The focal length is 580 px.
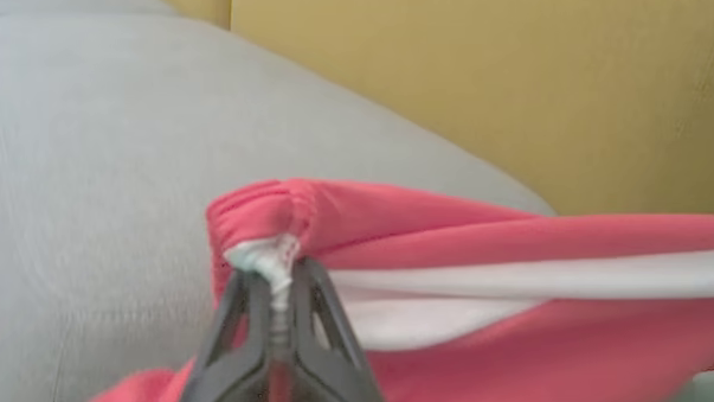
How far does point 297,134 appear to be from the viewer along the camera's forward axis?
64.5 cm

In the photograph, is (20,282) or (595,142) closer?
(20,282)

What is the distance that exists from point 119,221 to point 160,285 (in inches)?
3.10

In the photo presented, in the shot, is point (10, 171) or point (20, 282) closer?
point (20, 282)

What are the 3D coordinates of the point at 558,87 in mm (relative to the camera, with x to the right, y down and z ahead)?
(227, -129, 706)

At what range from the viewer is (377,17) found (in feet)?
3.15

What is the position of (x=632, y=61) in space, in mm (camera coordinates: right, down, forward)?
(279, -142, 639)

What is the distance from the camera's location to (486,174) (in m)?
0.69

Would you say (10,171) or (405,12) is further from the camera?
(405,12)

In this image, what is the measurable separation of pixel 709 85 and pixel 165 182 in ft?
1.73

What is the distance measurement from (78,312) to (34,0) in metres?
1.25

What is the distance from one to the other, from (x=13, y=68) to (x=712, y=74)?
871mm

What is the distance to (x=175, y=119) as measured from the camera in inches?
24.65

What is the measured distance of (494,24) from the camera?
0.77 meters

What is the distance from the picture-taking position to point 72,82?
728mm

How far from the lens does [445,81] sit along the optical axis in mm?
843

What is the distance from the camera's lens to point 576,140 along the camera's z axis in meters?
0.69

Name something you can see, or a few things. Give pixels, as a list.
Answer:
- garment (525, 348)
